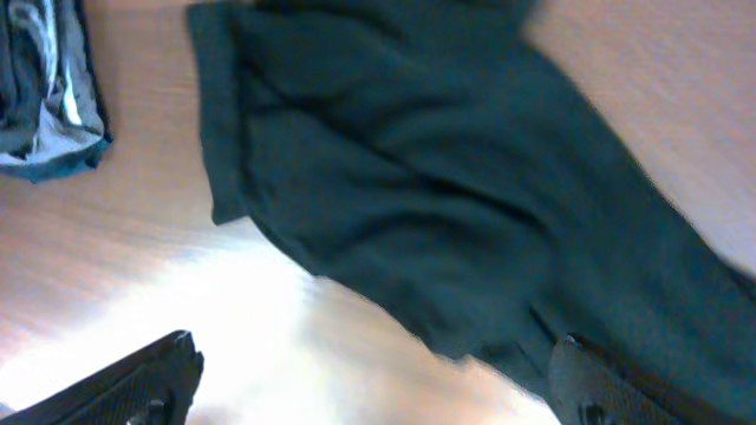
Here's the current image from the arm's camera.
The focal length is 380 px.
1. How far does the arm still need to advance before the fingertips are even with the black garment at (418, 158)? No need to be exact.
225 millimeters
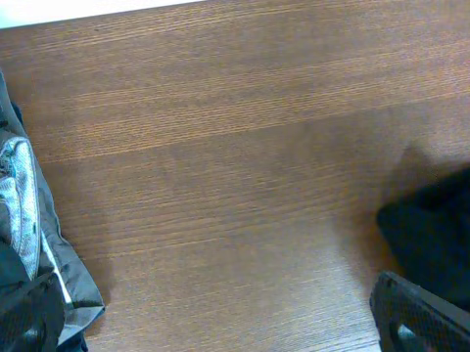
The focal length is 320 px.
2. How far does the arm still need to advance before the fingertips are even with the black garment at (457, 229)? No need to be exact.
195 millimeters
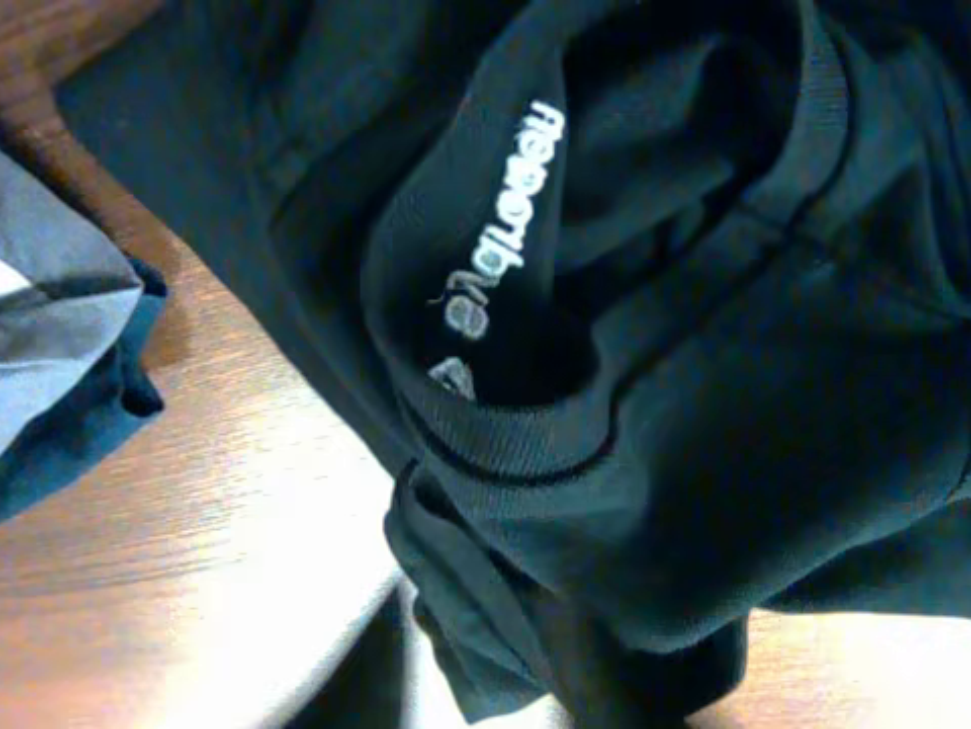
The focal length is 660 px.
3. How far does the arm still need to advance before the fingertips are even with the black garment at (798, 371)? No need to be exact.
58 millimeters
